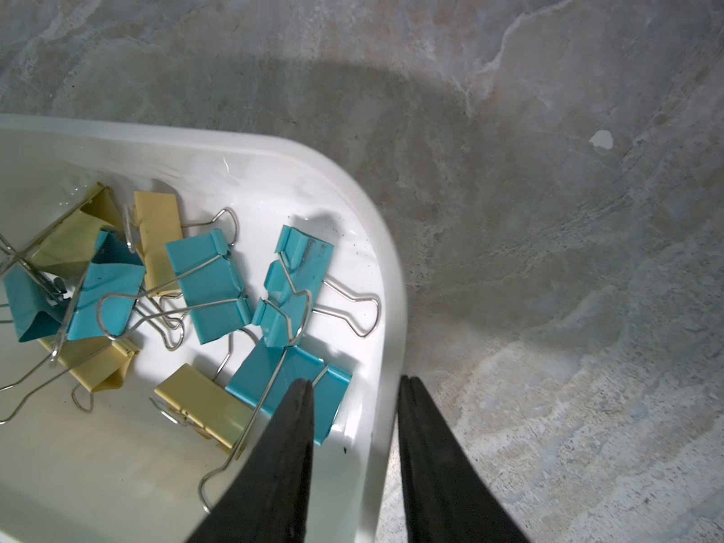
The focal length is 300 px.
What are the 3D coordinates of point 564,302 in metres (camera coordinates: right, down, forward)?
(0.090, 0.013, 0.142)

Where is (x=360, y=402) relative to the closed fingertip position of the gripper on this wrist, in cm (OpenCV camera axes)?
(0.4, 1.3, 6.3)

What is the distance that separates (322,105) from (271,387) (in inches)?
5.63

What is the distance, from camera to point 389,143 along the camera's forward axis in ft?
0.52

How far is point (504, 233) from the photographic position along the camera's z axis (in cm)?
14.7

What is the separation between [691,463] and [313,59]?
24.4cm

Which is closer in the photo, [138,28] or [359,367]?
[359,367]

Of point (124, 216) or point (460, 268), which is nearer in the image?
point (460, 268)

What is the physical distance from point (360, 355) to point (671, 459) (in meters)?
0.13

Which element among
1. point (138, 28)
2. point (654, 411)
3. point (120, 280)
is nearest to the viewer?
point (654, 411)

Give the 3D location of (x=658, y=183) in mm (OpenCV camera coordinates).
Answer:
(126, -35, 138)

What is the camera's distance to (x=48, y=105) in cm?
19.8

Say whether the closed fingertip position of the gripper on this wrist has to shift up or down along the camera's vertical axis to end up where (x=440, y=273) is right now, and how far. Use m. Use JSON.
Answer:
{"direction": "up", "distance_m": 0.049}

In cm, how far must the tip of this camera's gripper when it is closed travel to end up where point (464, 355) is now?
7.5

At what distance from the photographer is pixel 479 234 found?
0.488 ft

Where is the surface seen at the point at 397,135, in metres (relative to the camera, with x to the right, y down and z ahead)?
(0.018, -0.065, 0.156)

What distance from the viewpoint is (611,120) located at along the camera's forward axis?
142mm

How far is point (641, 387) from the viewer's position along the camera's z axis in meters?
0.14

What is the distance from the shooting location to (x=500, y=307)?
0.15 m

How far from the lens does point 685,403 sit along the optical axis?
5.25 inches

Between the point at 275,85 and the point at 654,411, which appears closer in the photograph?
the point at 654,411

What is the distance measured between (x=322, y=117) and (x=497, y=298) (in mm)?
124

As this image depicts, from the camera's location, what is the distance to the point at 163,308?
173 millimetres

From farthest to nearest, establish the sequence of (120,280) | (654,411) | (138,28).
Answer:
(138,28), (120,280), (654,411)

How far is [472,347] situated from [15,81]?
349 millimetres

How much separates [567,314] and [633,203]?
5.2 centimetres

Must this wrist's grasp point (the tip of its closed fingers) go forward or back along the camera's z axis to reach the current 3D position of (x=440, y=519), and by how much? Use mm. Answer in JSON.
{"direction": "back", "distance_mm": 40}
